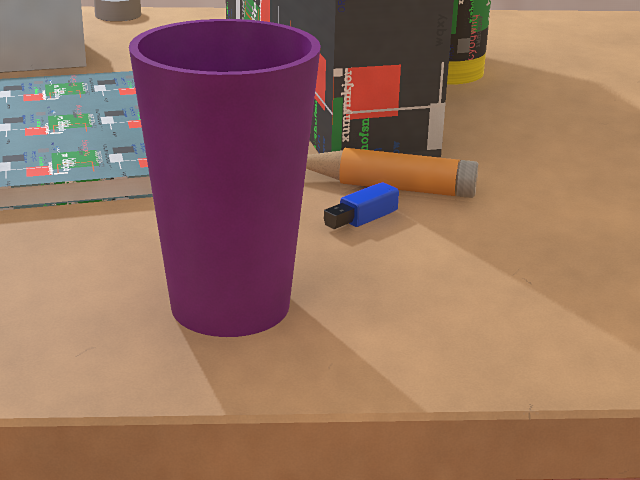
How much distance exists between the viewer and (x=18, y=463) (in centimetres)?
34.8

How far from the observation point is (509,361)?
37.8 centimetres

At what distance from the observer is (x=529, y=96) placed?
2.092 feet

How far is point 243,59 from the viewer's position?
39.3cm

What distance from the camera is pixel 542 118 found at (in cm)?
60.4

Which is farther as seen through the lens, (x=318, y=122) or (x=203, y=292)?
(x=318, y=122)

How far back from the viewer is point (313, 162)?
1.677 ft

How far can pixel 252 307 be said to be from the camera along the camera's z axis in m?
0.384

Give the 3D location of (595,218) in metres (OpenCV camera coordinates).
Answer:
(0.129, -0.010, 0.487)

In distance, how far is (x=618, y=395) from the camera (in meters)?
0.361

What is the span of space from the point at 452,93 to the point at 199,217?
0.314 meters

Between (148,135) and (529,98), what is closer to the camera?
(148,135)

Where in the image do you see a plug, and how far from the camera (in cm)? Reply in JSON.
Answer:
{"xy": [363, 206], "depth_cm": 46.9}

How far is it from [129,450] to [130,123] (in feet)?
0.797

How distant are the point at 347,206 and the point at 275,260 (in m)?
0.098

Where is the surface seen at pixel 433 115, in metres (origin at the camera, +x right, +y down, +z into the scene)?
(0.058, -0.063, 0.528)

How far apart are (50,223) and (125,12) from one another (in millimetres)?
335

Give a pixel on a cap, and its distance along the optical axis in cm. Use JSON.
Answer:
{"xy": [117, 10], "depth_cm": 76.1}

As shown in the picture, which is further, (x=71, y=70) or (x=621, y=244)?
(x=71, y=70)
